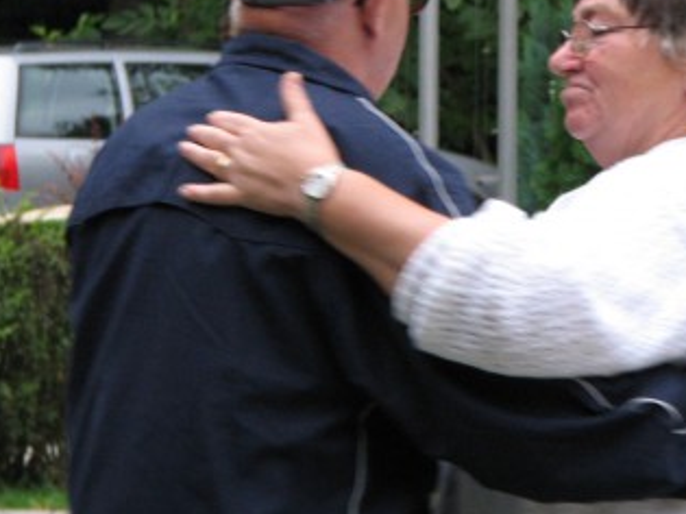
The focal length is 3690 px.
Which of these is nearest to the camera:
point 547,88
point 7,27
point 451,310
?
point 451,310

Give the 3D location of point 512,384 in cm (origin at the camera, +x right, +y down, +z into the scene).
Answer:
(17, 12, 360)

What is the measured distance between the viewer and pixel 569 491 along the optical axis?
3.60m

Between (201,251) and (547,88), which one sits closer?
(201,251)

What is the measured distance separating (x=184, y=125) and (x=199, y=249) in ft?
0.57

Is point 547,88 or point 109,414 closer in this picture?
point 109,414

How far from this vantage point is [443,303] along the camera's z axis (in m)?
3.51

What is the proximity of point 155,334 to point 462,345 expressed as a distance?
12.3 inches

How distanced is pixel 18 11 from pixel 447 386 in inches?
1476

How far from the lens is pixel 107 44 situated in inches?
981

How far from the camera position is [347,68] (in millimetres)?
3841

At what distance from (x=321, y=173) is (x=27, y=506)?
34.0ft

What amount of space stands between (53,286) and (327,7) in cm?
1070

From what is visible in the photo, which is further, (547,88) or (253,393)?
(547,88)

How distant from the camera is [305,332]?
3.60 metres

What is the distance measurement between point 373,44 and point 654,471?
581 mm

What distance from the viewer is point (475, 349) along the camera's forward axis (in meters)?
3.53

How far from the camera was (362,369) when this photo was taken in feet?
11.8

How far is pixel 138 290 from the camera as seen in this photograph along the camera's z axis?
3.65 meters

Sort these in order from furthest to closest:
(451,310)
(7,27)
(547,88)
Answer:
(7,27) → (547,88) → (451,310)

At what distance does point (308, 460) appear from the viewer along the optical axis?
3.59 metres

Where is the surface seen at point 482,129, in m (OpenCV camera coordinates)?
(0.94, -0.86, 24.88)

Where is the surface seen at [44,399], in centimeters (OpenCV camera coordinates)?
(-117, 56, 1450)
